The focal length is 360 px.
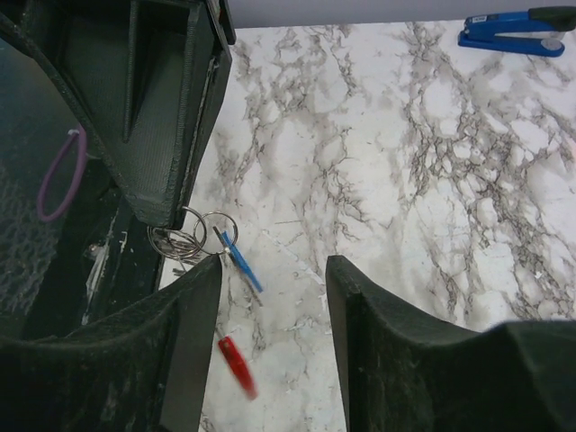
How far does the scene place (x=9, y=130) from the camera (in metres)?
0.51

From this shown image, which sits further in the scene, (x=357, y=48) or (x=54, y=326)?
(x=357, y=48)

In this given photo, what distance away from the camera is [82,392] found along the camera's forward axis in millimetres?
52

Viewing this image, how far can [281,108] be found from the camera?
0.51 m

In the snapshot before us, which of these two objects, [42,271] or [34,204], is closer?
[42,271]

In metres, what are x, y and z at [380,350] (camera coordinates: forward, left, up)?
(0.067, -0.017, -0.025)

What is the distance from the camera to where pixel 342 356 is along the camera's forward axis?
0.360 feet

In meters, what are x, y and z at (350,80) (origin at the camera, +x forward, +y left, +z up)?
(0.531, -0.092, 0.206)

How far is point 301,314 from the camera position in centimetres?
35.6

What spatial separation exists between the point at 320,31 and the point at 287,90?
0.16 m

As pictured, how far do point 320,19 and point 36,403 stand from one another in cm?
71.3

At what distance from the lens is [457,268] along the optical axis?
0.37 meters

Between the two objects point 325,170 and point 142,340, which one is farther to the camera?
point 325,170

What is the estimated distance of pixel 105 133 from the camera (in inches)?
5.13

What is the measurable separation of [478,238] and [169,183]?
362 mm

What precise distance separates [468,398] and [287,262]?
13.59 inches

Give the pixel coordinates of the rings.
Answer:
(194, 235)

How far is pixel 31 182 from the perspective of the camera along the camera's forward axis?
45.9 centimetres
